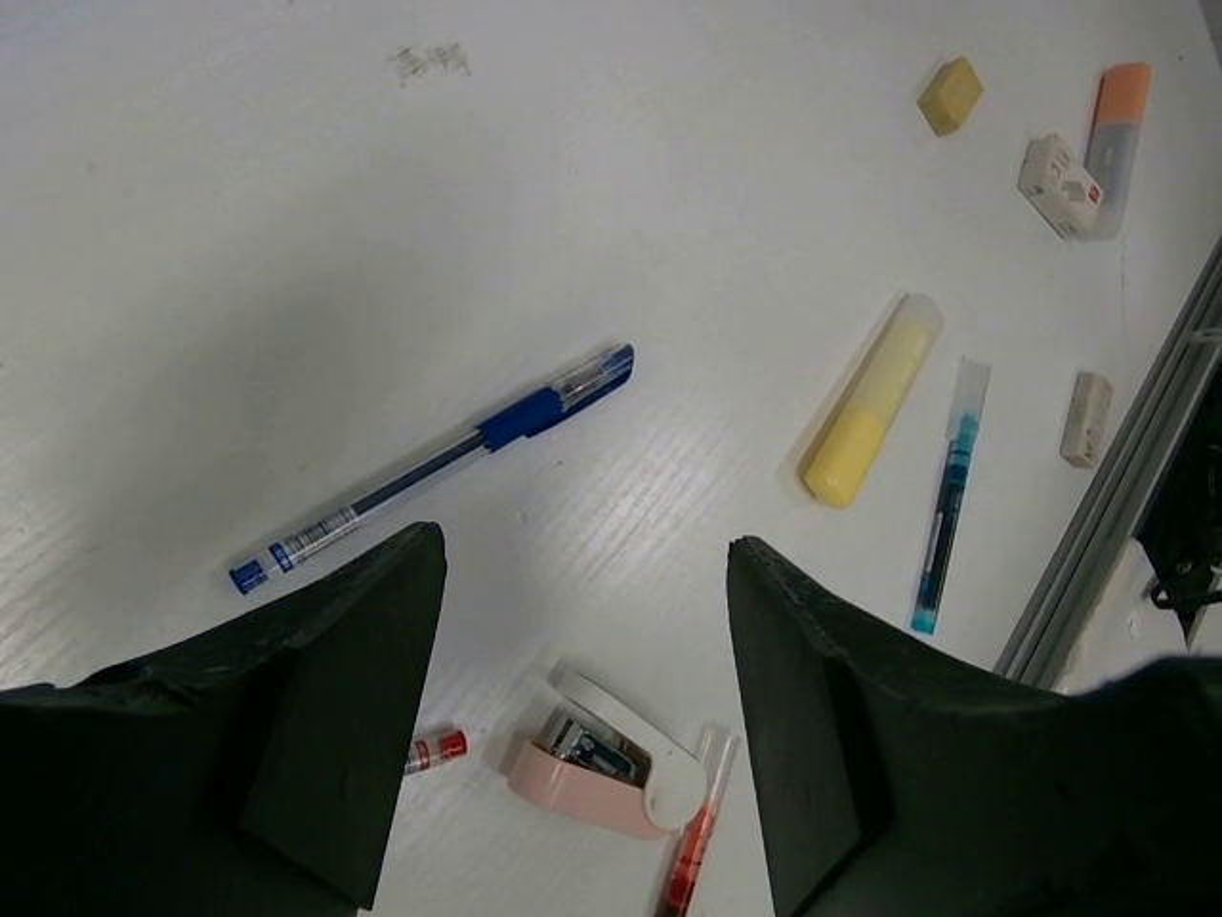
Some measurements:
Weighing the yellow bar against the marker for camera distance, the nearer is the yellow bar.
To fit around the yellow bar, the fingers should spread 0.9 inches.
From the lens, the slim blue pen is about 14.6 inches away.
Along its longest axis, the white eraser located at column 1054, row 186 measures 2.3 inches.
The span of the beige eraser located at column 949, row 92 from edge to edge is 1.0 inches.
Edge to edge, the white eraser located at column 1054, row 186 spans 1.4 inches.
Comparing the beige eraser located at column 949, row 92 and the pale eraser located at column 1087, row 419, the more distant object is the pale eraser.
